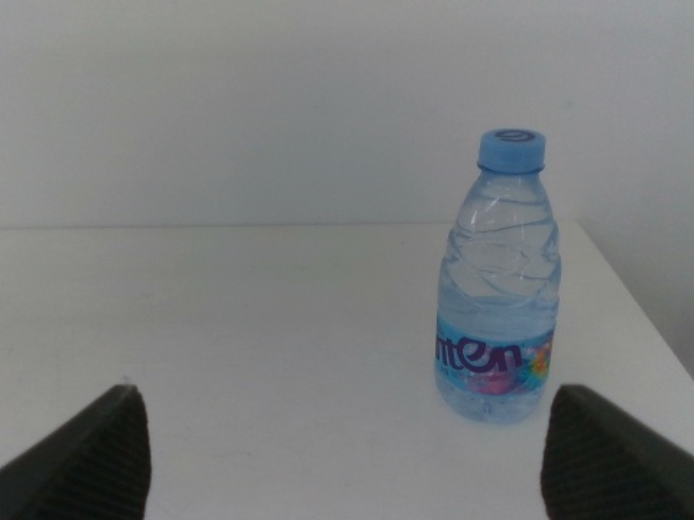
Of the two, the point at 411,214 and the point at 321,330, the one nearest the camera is the point at 321,330.
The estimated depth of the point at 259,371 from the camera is 431 mm.
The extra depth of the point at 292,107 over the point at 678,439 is 213 mm.
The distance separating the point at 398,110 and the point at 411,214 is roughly 105 mm.
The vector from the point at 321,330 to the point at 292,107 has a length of 224 mm.
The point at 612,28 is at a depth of 561 mm.
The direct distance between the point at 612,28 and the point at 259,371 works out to 408 mm.
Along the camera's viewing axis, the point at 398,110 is 594 mm out.
